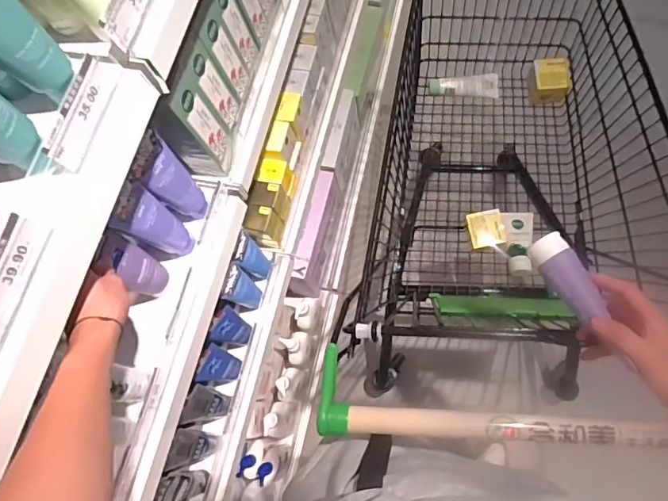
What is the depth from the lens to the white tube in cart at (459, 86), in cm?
114.9
